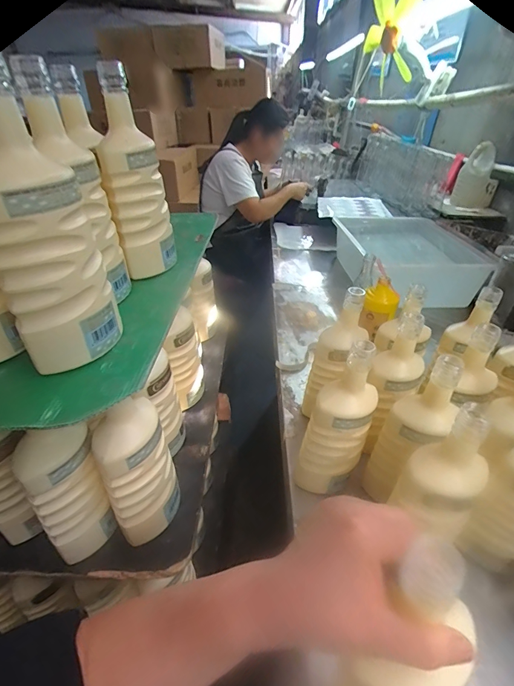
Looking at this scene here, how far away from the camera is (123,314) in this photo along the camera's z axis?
17.43 inches

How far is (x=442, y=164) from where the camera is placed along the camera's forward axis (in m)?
1.37

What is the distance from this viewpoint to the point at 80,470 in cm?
39.0

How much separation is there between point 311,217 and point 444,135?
0.93m

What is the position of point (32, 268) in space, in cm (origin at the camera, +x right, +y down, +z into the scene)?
(-18.1, -6.0, 28.4)

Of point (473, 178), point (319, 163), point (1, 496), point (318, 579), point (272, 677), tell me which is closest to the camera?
point (318, 579)

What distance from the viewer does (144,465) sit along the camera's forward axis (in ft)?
1.31

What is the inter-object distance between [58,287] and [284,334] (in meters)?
0.66

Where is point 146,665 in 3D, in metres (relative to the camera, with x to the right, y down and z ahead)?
(-0.080, 0.233, 0.253)

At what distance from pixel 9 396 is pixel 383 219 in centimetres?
137.7

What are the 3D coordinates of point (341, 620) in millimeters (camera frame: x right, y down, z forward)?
(51, 167, 211)

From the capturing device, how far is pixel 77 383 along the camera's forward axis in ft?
1.08

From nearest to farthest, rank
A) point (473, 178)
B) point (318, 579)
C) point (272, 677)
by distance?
point (318, 579) → point (272, 677) → point (473, 178)

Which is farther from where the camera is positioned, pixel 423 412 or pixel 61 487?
pixel 423 412

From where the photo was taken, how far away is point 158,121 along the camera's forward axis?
208.6cm

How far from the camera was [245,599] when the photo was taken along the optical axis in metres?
0.23

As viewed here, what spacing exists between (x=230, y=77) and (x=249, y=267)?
1.52 meters

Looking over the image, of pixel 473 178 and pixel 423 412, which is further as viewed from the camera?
pixel 473 178

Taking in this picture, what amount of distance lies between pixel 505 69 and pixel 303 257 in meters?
1.18

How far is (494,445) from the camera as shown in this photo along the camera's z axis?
0.46 meters

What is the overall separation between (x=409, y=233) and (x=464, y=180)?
1.226 feet

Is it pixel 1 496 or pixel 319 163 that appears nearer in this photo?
pixel 1 496

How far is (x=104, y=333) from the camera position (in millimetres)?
362
